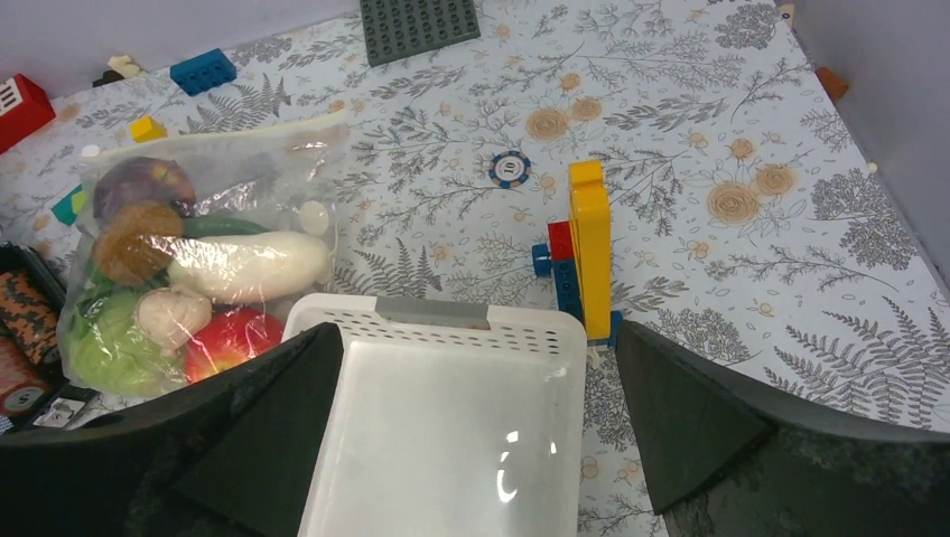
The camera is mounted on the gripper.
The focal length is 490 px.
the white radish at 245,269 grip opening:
2.1 inches.
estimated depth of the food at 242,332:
14.5 inches.
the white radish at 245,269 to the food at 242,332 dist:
1.9 inches.
